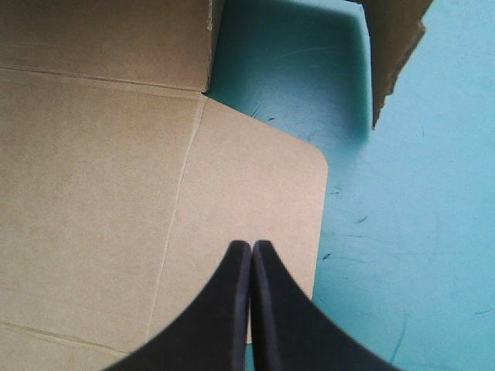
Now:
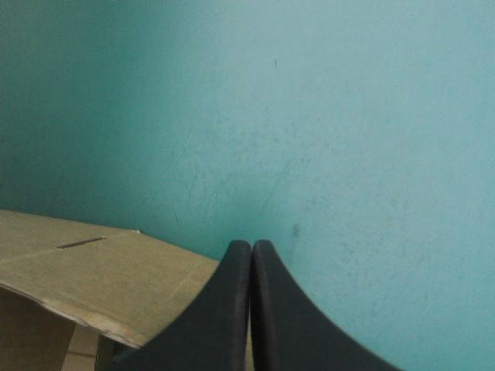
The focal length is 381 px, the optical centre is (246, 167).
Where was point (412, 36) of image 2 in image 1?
out of view
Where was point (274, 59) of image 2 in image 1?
out of view
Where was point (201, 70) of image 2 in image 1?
out of view
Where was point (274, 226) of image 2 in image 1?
out of view
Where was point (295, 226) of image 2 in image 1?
out of view
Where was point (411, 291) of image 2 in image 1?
out of view
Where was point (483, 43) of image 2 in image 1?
out of view
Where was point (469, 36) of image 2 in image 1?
out of view
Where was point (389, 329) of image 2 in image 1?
out of view
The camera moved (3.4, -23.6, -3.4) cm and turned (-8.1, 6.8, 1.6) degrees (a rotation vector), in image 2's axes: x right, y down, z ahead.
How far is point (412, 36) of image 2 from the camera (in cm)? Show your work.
Same point in image 1: out of view, so can't triangulate
Estimated depth ≈ 32.8 cm
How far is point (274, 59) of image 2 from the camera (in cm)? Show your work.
Same point in image 1: out of view, so can't triangulate
Estimated depth ≈ 32.3 cm
